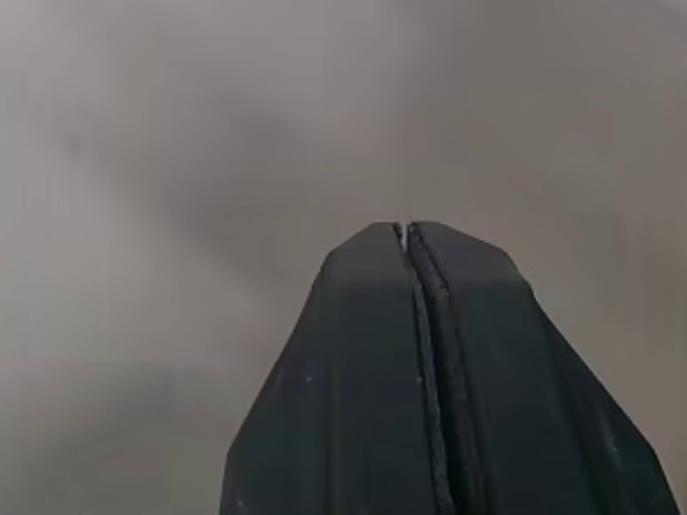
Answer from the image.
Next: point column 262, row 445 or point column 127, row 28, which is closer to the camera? Point column 262, row 445.
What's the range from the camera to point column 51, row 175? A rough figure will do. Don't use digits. Twelve centimetres.
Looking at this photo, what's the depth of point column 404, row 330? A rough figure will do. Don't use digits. Seven centimetres.
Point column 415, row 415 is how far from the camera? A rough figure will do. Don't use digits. Seven centimetres.
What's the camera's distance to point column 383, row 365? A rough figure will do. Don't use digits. Seven centimetres.
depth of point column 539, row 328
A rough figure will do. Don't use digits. Seven centimetres.
